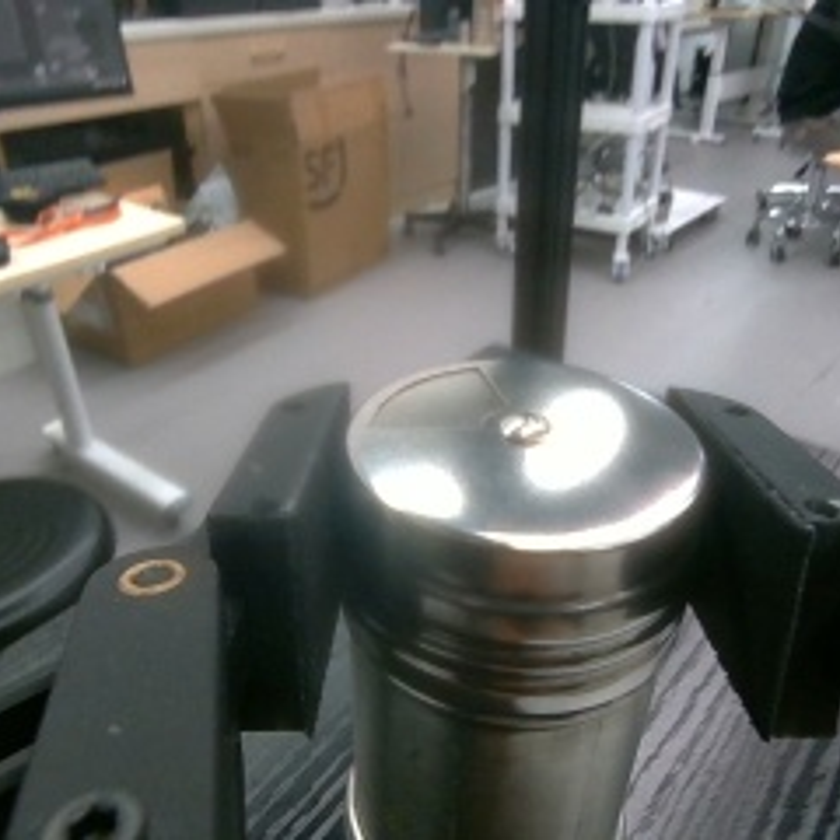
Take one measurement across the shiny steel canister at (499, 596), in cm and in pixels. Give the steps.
Actual size ≈ 3.2 cm
Opposite edges: (351, 596), (677, 596)
Size in pixels = 677 − 351 = 326 px
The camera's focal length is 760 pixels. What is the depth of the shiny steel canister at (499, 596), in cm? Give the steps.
Distance = focal length × actual size / size in pixels = 760 × 3.2 / 326 = 7.5 cm
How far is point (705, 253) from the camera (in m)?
2.915
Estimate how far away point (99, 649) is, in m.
0.061
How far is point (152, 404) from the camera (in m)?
1.989
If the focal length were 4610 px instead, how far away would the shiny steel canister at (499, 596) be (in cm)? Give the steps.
Distance = focal length × actual size / size in pixels = 4610 × 3.2 / 326 = 45.3 cm
